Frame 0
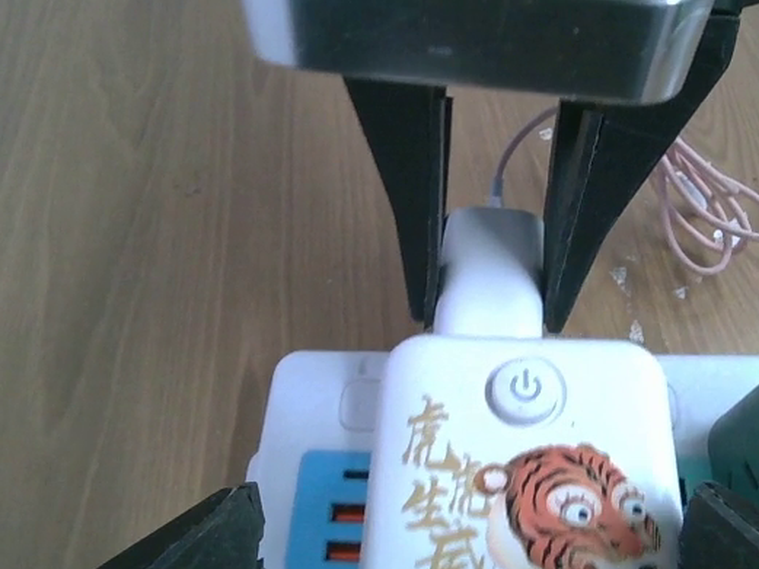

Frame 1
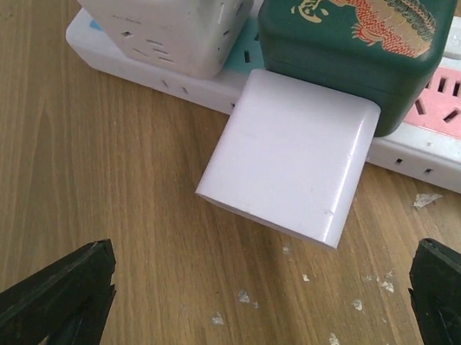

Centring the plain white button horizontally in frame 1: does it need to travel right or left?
left

